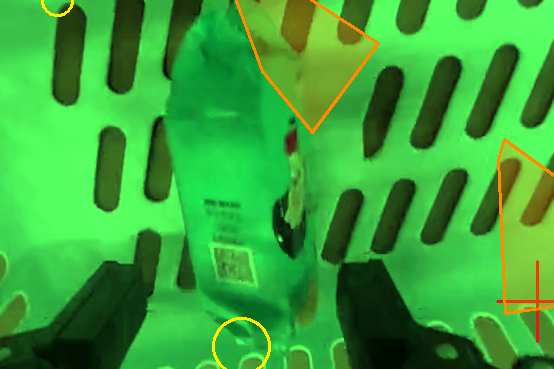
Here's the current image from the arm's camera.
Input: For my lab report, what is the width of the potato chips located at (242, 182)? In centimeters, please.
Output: I'd put it at 4.2 centimetres.
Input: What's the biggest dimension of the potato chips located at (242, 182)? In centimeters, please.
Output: 11.3 centimetres or so.
